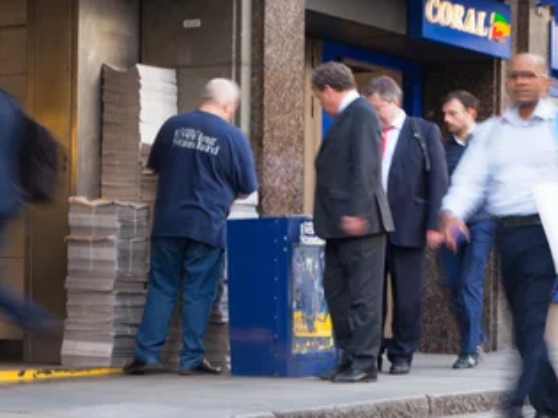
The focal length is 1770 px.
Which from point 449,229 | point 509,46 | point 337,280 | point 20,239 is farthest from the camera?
point 509,46

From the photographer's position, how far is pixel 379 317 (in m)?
10.5

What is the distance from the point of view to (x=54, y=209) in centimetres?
1194

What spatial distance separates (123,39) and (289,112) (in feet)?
4.25

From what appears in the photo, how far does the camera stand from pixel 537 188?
8004 millimetres

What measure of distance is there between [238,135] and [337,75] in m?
0.89

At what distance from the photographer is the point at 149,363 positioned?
11045mm

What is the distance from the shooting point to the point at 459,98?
12.4 m

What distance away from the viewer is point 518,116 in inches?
324

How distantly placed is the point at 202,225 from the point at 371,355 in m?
1.34

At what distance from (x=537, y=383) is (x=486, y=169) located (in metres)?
1.03

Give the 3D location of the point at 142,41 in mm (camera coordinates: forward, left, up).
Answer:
(12613, 969, 1190)

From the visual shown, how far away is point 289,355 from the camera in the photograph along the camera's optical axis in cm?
1083

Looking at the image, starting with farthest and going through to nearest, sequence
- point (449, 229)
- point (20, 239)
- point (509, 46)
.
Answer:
point (509, 46) > point (20, 239) > point (449, 229)

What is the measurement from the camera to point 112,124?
1194cm

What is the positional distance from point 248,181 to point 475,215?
1979 millimetres

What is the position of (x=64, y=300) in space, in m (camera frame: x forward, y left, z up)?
(11.94, 1.44, -0.61)

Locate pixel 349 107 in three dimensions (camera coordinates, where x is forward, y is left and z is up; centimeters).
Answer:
(1042, -42, 60)

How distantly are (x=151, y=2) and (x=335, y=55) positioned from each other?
2.53 meters

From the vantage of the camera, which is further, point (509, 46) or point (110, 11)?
point (509, 46)

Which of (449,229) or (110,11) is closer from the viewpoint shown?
(449,229)

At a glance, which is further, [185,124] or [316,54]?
[316,54]

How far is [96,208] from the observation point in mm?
11561
